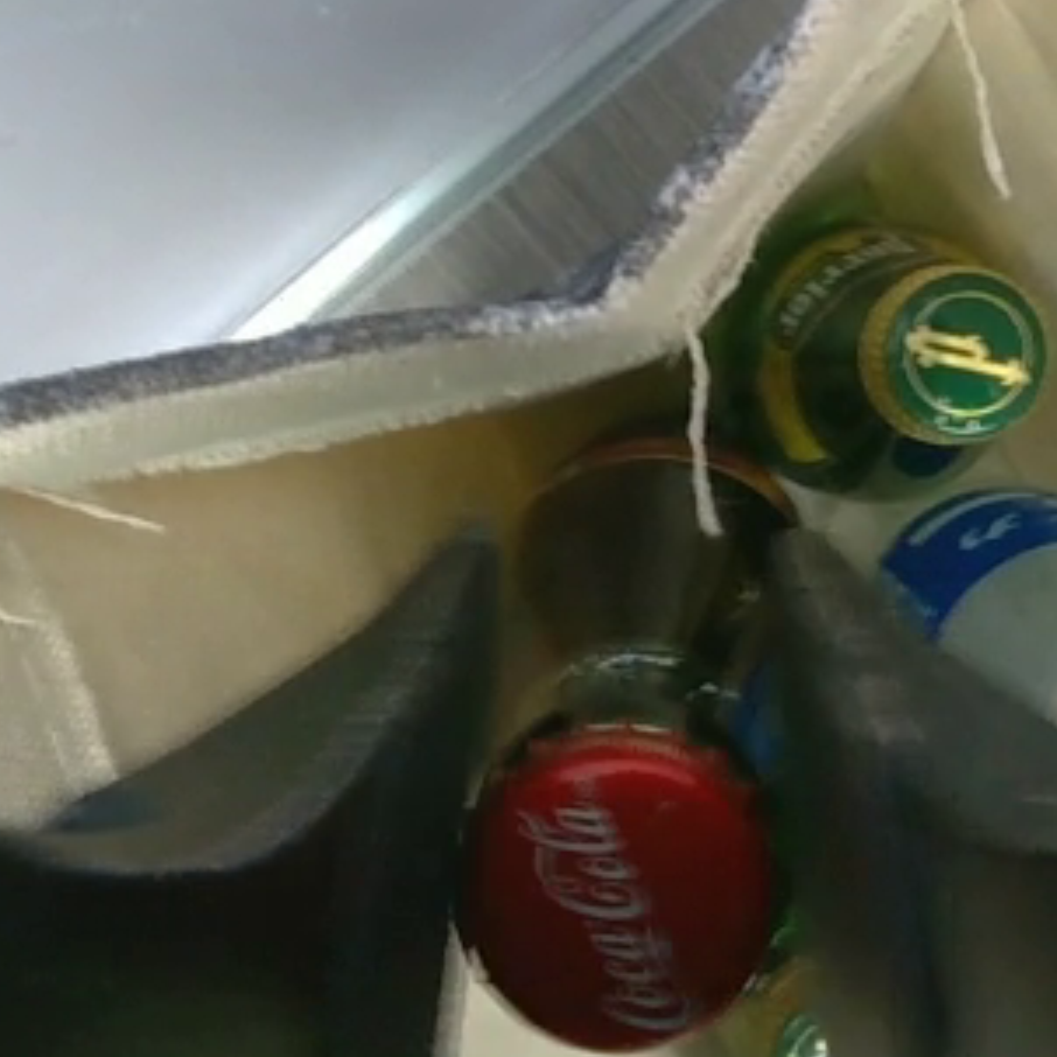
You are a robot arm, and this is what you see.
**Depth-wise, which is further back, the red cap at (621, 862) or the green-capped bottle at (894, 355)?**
The green-capped bottle

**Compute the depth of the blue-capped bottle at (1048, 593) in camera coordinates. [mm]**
About 223 mm

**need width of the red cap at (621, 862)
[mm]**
About 24 mm

